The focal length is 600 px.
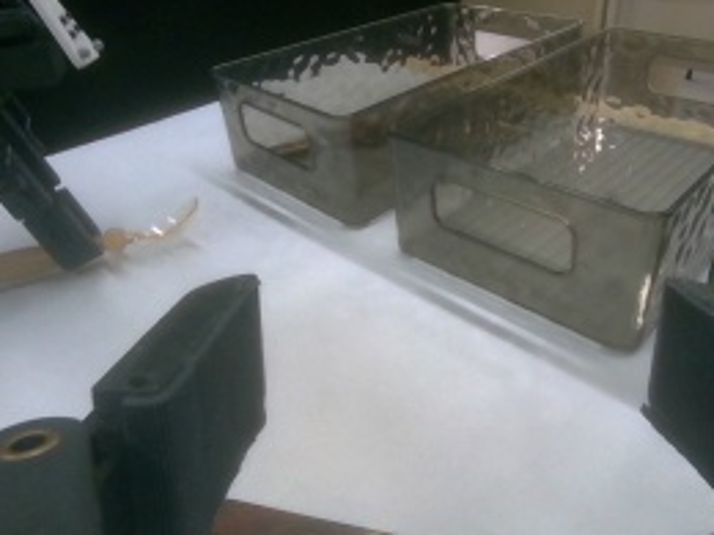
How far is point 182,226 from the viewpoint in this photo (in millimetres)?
411

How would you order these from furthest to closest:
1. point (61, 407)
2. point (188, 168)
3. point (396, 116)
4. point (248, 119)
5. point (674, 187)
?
point (188, 168) > point (248, 119) > point (674, 187) > point (396, 116) > point (61, 407)

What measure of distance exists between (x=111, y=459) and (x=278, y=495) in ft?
0.58

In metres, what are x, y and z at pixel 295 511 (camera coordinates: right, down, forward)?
(-0.023, 0.092, 0.225)

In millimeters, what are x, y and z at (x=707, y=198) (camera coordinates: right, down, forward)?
(160, -31, 260)

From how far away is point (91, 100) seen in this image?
958mm

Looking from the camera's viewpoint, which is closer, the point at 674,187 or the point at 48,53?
the point at 48,53

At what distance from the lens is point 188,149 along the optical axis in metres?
0.52

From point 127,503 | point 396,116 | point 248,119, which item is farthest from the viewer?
point 248,119

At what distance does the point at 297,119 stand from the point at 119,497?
327mm

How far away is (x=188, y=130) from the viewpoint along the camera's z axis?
55.2 centimetres

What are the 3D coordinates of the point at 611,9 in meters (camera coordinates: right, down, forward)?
(0.592, -0.600, 1.345)

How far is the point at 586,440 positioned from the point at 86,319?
266 millimetres

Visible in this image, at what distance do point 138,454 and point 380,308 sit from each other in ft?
0.84

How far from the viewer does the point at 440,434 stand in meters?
0.25

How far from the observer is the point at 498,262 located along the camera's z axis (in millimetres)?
298

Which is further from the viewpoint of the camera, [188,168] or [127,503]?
[188,168]

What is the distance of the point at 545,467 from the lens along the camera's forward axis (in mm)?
228

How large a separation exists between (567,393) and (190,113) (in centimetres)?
46.0

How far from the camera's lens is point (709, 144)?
433 mm

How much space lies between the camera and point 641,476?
218mm

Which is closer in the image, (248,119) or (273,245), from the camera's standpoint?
(273,245)

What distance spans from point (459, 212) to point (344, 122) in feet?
0.28
